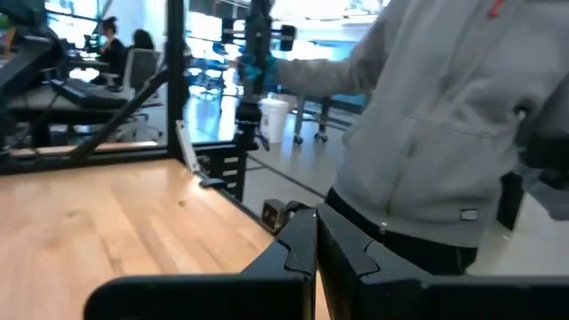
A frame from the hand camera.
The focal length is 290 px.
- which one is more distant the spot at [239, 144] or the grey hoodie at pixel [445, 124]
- the spot at [239, 144]
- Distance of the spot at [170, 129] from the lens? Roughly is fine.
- 78 cm
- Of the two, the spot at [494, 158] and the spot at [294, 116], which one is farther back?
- the spot at [294, 116]
